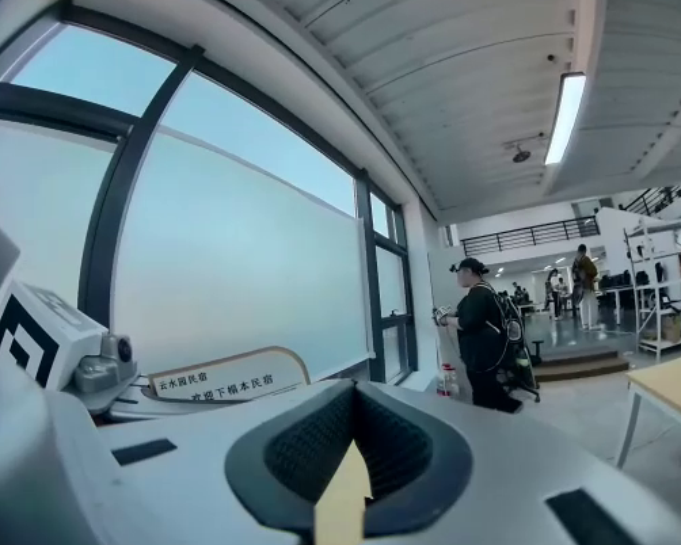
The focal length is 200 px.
What's the range from the camera to the spot at pixel (331,121)? Give it in centimeters. Use a full sentence.
Answer: Seen from the camera, the spot at pixel (331,121) lies at a depth of 140 cm.
which one is more distant the spot at pixel (238,240) or the spot at pixel (452,388)
Use a full sentence.
Answer: Of the spot at pixel (238,240) and the spot at pixel (452,388), the one sitting further away is the spot at pixel (452,388).
Tell me the distance between the camera and the spot at pixel (304,153). Give it in centimeters. Use a full sentence.
Answer: The spot at pixel (304,153) lies at roughly 146 cm from the camera.
